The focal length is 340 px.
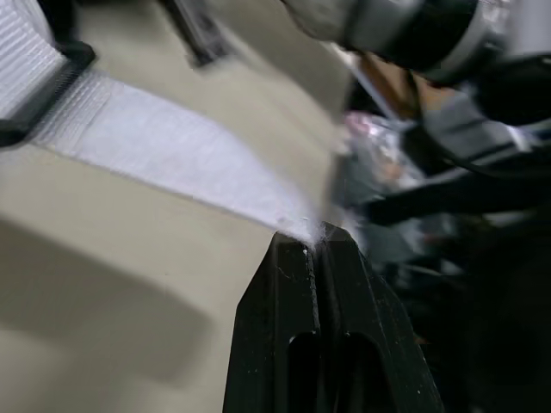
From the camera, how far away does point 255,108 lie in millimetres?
192

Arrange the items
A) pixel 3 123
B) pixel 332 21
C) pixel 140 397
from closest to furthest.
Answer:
pixel 3 123 < pixel 140 397 < pixel 332 21

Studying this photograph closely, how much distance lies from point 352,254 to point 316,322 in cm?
1.9

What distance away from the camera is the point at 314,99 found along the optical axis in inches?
9.23

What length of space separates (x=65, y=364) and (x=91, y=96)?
0.260 ft

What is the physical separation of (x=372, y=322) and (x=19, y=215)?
106 mm

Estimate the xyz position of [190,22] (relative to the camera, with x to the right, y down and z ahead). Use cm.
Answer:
(-2.6, -5.5, 10.1)

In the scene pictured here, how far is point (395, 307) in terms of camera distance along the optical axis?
0.217 ft

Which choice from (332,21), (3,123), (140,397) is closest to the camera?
(3,123)

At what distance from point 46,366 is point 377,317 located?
0.097 m

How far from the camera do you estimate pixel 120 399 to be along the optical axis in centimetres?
10.8

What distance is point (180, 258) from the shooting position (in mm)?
134

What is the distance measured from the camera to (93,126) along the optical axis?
0.080 metres

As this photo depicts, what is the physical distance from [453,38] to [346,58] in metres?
0.102

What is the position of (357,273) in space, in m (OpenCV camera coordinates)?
(0.017, 0.014, 0.069)

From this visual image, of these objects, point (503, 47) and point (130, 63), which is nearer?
point (130, 63)

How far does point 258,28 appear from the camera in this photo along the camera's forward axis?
216mm

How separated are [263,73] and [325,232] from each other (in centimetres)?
15.6

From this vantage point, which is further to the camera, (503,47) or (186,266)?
(503,47)

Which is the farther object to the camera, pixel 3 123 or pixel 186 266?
pixel 186 266

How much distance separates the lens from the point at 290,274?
6.9 centimetres

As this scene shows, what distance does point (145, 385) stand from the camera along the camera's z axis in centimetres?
11.4

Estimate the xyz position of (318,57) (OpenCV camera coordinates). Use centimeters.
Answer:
(3.2, -11.4, 25.5)
